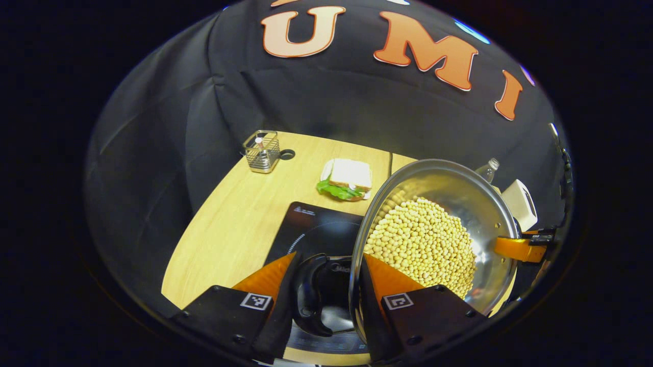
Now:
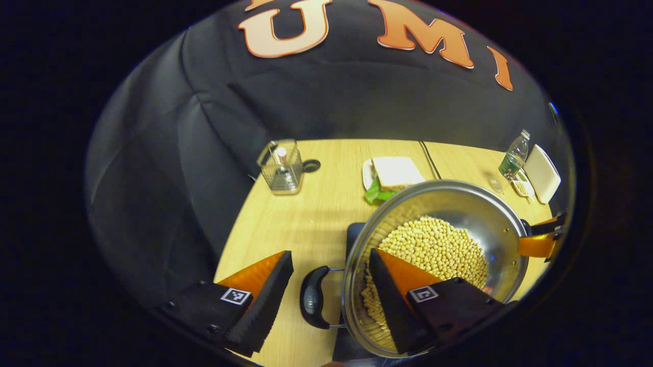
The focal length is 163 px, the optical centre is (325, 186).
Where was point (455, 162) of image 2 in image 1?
hidden
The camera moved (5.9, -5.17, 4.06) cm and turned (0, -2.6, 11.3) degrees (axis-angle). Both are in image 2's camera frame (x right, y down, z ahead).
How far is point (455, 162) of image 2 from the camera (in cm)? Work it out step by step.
In image 1: hidden, so can't triangulate
Depth by eye ≈ 44.4 cm
